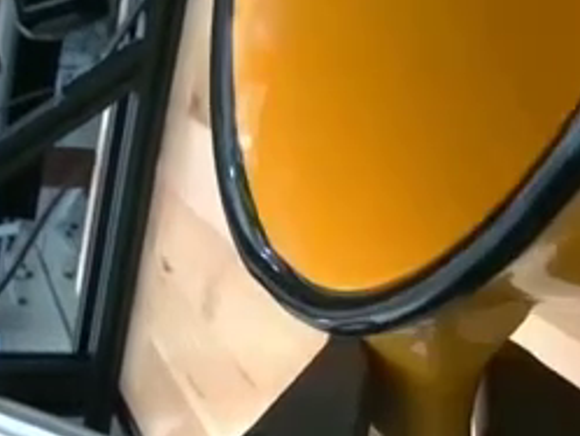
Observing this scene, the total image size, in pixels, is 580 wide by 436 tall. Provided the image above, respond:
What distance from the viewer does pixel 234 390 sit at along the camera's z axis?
0.356 metres

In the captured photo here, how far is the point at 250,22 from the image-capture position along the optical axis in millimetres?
136

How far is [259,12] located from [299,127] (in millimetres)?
24

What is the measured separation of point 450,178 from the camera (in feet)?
0.425

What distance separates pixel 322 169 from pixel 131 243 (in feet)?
1.324

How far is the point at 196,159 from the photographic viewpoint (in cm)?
43.5

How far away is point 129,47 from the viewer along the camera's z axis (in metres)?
0.481

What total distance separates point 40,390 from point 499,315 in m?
0.476

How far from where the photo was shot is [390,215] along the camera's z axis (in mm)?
120

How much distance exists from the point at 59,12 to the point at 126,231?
235 mm

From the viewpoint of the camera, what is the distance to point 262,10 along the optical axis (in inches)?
5.39

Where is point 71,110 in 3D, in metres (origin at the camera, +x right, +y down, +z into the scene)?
(-0.132, -0.065, 0.477)

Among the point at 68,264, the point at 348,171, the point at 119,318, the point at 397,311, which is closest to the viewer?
the point at 397,311

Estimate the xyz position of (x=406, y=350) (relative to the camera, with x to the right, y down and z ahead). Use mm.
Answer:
(14, 16, 91)

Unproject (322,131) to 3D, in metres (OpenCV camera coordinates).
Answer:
(0.006, -0.015, 0.129)

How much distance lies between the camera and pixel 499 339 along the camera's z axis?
90 millimetres

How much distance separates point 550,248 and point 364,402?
2.8cm

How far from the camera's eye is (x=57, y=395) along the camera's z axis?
51.5 centimetres

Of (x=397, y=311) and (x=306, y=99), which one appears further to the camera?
(x=306, y=99)

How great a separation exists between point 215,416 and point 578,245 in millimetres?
322

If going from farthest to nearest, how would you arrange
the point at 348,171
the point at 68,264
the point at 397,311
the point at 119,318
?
1. the point at 68,264
2. the point at 119,318
3. the point at 348,171
4. the point at 397,311

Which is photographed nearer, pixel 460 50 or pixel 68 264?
pixel 460 50
